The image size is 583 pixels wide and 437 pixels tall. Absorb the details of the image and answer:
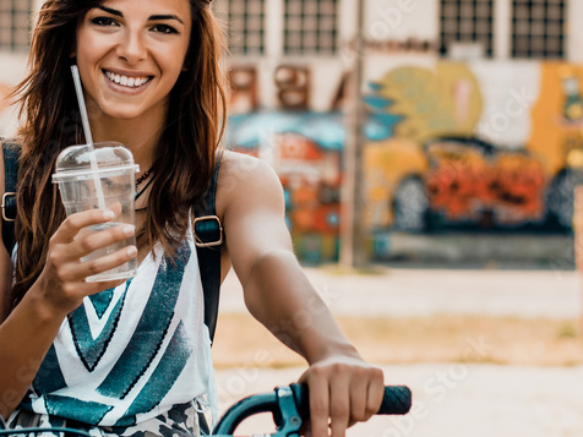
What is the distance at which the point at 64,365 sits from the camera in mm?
2449

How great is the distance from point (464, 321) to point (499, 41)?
46.2 ft

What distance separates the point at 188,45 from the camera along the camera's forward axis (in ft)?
8.91

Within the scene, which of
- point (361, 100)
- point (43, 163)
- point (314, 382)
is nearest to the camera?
point (314, 382)

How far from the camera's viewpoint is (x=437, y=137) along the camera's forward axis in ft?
94.7

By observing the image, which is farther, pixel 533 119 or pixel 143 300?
pixel 533 119

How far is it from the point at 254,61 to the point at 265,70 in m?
0.29

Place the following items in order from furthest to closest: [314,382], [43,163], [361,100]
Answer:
[361,100] > [43,163] > [314,382]

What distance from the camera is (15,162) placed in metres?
2.65

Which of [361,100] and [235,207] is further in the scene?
[361,100]

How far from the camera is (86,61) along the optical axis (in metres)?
2.61

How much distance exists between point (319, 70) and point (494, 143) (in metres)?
3.96

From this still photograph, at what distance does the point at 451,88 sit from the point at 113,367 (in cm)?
2683

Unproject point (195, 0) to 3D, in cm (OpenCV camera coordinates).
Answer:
(-18, -42, 267)

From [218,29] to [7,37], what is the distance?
2679 cm

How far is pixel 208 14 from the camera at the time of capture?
273cm

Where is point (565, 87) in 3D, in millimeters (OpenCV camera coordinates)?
(5689, -2723, 28823)

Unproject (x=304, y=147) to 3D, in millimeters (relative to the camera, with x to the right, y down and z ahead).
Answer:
(262, -1445, 28340)

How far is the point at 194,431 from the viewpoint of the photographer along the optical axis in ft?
8.19

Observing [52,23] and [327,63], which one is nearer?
[52,23]

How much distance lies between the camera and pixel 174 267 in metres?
2.55

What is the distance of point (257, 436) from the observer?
7.12 ft

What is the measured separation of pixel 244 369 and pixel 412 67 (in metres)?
17.8
